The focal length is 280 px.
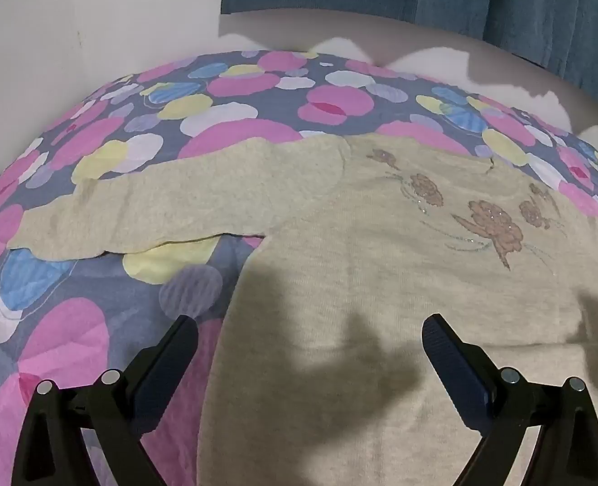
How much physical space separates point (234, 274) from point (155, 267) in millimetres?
72

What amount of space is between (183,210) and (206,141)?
0.14 m

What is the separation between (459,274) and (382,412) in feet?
0.45

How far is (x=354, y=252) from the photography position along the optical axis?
22.2 centimetres

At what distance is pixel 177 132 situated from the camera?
14.40 inches

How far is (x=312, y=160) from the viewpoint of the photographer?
1.019 ft

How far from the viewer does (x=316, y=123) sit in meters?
0.38

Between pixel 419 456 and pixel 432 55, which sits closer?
pixel 419 456

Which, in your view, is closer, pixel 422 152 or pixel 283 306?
pixel 283 306

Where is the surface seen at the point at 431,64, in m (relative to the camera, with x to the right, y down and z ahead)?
(0.365, -0.496, 0.594)

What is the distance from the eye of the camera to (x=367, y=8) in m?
0.44

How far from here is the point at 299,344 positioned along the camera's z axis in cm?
16.7

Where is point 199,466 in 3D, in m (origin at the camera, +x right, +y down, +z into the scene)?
(-0.057, 0.124, 0.111)

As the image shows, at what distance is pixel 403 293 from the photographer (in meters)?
0.20

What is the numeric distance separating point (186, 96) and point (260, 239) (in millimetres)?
406

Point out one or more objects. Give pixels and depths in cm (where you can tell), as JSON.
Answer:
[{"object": "bed", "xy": [59, 331]}, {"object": "beige sweater", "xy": [353, 280], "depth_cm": 20.3}]

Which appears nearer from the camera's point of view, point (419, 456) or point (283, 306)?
point (419, 456)

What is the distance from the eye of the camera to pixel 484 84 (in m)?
0.59
